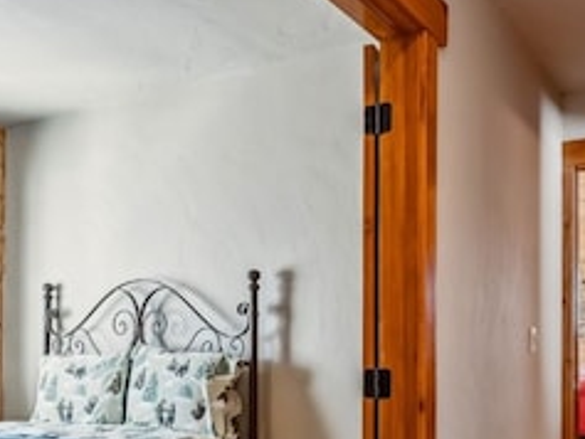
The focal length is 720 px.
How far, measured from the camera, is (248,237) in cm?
361

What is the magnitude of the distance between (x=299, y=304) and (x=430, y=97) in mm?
1512

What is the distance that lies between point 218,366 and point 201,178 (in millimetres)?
1001

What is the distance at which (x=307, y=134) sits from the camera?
3482 mm

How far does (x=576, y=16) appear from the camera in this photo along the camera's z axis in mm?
2840

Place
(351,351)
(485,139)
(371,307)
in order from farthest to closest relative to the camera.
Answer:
(351,351) > (485,139) > (371,307)

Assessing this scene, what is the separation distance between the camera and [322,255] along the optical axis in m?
3.34

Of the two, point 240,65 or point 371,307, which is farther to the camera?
point 240,65

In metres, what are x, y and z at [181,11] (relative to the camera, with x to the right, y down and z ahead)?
(-0.42, -0.82, 3.15)

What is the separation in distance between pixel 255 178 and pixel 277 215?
0.77 feet

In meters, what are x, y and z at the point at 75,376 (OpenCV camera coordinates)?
(-1.10, 0.83, 3.82)

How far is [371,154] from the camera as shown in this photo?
2.15m

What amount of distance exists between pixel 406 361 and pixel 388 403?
0.13 metres

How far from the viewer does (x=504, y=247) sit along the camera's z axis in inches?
108

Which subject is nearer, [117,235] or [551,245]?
[551,245]

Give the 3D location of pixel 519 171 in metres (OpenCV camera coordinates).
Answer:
(0.96, -0.20, 2.96)

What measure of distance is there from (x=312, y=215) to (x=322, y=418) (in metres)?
0.94

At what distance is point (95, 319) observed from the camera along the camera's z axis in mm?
4241

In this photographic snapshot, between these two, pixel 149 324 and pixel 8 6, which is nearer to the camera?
pixel 8 6

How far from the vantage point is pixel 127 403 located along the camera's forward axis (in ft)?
11.8

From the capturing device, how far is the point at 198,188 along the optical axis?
151 inches

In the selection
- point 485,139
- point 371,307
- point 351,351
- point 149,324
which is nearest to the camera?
point 371,307

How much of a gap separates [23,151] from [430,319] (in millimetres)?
3485
